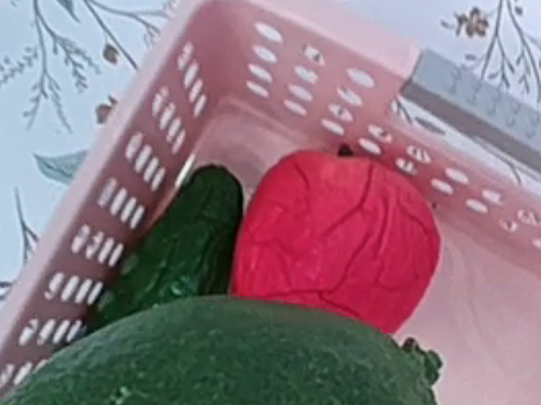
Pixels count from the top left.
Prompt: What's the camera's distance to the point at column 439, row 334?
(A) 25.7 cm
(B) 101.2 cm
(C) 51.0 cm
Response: (A) 25.7 cm

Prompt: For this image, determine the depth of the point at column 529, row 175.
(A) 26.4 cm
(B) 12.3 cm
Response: (A) 26.4 cm

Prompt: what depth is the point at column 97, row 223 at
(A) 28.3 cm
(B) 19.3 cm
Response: (B) 19.3 cm

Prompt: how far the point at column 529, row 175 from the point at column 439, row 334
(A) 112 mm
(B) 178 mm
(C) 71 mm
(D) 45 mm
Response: (C) 71 mm

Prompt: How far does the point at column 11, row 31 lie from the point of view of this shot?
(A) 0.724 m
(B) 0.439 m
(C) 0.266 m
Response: (C) 0.266 m

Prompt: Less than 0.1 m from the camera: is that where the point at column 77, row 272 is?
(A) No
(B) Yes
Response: (A) No

